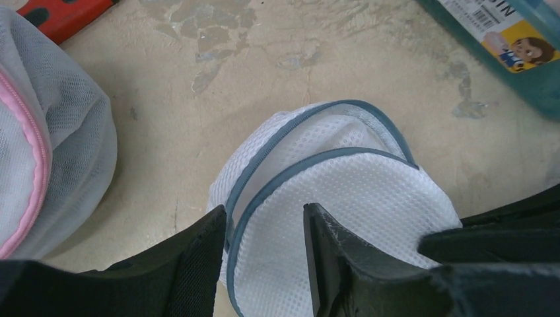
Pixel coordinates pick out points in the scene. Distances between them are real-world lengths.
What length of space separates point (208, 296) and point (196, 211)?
13.3cm

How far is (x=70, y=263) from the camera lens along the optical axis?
216 mm

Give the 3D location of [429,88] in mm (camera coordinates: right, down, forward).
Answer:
(136, -68, 263)

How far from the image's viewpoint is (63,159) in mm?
173

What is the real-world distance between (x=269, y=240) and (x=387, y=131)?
106 mm

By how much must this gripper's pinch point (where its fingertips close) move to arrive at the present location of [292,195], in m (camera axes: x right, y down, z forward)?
(0.013, -0.004, 0.025)

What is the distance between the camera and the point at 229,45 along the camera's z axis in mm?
248

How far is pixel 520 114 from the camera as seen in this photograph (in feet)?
0.89

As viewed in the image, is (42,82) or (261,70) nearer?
(42,82)

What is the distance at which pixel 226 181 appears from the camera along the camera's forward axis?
0.603 feet

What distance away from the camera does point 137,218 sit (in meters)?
0.23

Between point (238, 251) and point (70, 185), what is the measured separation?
0.11 metres

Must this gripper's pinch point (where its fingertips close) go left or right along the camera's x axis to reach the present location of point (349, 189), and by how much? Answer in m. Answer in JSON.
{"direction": "right", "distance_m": 0.049}

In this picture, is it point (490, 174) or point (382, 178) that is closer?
point (382, 178)

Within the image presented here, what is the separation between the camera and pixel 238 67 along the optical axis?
24.6 centimetres

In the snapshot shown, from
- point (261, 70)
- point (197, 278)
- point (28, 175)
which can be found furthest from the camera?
point (261, 70)

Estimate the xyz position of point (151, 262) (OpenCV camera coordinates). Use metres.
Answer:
(-0.036, 0.028, 0.077)

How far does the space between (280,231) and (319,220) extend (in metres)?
0.06

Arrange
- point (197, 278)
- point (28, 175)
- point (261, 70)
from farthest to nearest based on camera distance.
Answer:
point (261, 70) > point (28, 175) > point (197, 278)

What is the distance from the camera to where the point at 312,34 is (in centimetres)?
25.7

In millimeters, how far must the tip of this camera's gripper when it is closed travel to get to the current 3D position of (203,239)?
52

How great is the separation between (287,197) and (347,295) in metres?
0.11

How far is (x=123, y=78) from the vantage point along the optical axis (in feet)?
0.77

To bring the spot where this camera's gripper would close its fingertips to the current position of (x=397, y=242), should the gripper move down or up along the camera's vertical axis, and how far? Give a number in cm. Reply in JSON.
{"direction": "down", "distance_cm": 3.1}

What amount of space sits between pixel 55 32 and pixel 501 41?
35.8cm

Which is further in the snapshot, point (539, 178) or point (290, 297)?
point (539, 178)

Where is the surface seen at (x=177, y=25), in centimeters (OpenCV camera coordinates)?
(-9.2, -11.8, 24.5)
